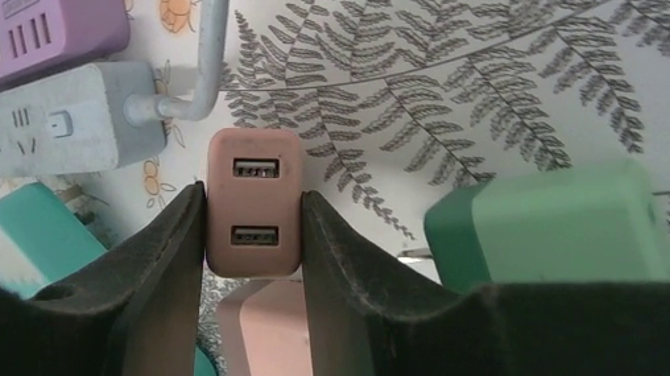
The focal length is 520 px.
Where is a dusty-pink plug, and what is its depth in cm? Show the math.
Location: (256, 195)
Edges: (254, 276), (256, 129)
Size in pixels = sqrt((256 - 254)**2 + (276 - 129)**2) = 147 px
True size ~ 3.9 cm
Distance from the camera = focal length * true size / size in pixels = 520 * 3.9 / 147 = 13.8 cm
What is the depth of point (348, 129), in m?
0.166
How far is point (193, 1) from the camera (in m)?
0.200
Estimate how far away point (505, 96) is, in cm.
13.4
